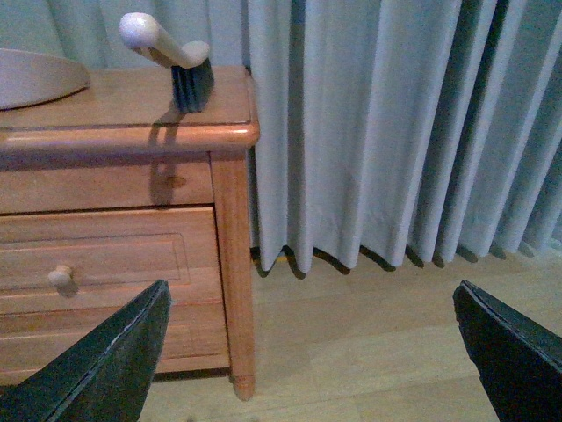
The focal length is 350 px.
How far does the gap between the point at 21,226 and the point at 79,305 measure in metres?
0.13

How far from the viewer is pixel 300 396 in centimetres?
65.1

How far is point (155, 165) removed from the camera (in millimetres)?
371

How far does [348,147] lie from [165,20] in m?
0.44

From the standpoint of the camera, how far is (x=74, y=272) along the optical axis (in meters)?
0.43

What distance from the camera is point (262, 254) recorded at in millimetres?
881

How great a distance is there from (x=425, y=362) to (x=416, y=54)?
62.8 cm

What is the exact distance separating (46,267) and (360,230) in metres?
0.65

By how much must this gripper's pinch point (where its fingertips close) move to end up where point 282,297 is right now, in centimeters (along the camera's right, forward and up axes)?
(-0.5, 77.4, -18.4)

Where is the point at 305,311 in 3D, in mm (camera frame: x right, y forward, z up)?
(57, 836, -231)

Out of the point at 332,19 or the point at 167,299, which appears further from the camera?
the point at 332,19

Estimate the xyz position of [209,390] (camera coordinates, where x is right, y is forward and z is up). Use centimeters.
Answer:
(-13.3, 64.6, -32.7)

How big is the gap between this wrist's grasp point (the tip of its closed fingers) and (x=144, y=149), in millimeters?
304

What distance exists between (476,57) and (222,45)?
0.49 metres

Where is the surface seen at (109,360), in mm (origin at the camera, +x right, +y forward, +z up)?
(-35, 71, -30)

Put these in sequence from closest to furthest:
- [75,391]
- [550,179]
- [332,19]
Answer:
[75,391], [332,19], [550,179]

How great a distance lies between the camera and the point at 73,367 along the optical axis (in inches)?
2.62

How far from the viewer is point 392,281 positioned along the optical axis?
3.062ft

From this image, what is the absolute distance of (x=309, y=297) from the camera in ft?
2.88

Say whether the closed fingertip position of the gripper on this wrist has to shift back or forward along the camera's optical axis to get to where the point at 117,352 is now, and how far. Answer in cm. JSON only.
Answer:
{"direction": "back", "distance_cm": 2.7}

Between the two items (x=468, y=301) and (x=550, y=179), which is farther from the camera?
(x=550, y=179)

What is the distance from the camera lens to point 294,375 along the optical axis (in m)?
0.69

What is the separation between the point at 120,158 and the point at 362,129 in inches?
20.12

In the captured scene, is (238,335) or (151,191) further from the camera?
(238,335)

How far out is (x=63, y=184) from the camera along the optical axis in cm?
37.1

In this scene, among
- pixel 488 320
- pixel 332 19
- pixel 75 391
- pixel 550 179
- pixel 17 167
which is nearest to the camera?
pixel 75 391

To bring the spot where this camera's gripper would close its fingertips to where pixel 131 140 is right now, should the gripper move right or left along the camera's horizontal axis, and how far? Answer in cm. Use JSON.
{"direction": "left", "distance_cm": 15.4}
